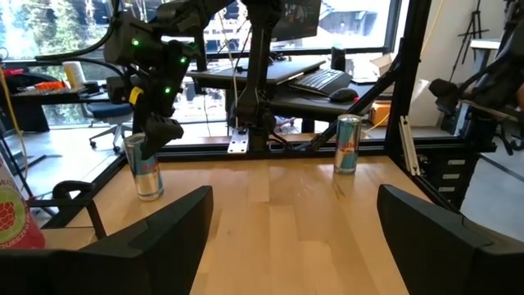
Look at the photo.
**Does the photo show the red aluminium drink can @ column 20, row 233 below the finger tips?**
yes

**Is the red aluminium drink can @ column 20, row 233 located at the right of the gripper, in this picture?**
no

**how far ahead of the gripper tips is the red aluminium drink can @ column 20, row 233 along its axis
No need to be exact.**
about 77 mm

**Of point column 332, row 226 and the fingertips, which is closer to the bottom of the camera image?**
point column 332, row 226

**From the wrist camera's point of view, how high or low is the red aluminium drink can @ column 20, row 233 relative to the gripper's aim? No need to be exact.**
down by 78 mm

